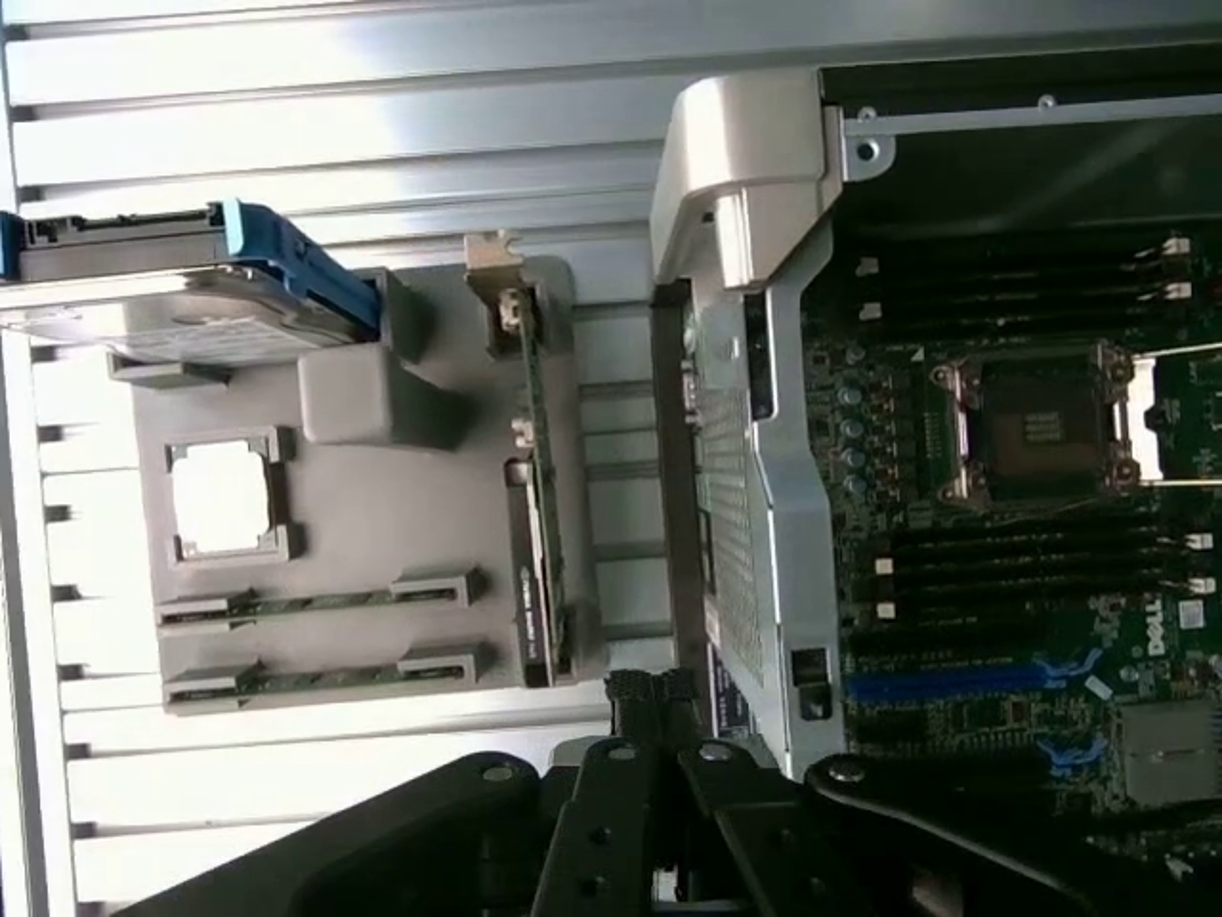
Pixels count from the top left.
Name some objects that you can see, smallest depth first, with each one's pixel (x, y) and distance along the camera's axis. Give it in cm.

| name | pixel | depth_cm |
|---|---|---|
| silver computer case | [760, 176] | 20.4 |
| hard drive | [233, 283] | 23.2 |
| CPU processor | [230, 507] | 35.0 |
| green computer motherboard | [1016, 442] | 35.4 |
| CPU processor | [1041, 425] | 35.4 |

